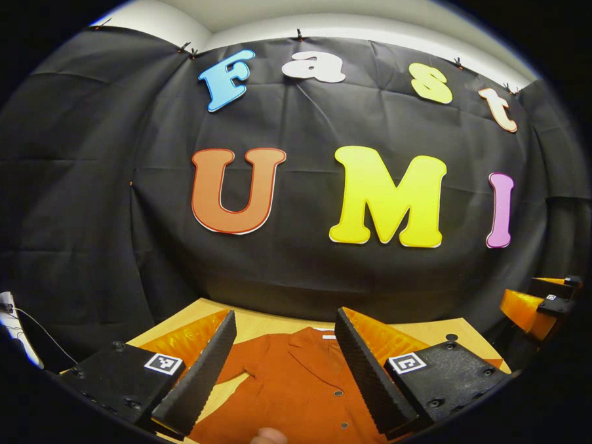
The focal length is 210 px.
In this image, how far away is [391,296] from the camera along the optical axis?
571mm

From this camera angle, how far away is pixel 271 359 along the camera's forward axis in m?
0.42

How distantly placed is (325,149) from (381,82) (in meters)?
0.39

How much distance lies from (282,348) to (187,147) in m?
0.80

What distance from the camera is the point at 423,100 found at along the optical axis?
507 millimetres

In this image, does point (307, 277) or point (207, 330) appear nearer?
point (207, 330)

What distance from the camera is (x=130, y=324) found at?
1.853 feet

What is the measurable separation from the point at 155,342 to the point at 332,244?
0.52 meters

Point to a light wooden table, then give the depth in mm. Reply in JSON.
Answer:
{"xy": [435, 332], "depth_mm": 503}

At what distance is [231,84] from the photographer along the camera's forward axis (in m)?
0.61

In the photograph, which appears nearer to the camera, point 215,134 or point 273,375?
point 273,375

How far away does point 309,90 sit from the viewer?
0.57 meters

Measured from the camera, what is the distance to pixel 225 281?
65.2 centimetres

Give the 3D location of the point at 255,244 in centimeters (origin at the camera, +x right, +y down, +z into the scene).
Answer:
(-12.0, 7.7, 60.8)

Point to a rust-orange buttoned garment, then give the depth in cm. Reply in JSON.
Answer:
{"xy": [291, 385], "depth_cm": 31.5}

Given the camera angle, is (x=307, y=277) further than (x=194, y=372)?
Yes

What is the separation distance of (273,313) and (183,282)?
38.8 centimetres

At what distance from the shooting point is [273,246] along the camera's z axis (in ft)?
1.96

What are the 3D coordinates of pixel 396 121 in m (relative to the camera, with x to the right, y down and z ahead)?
(0.311, -0.351, 0.525)
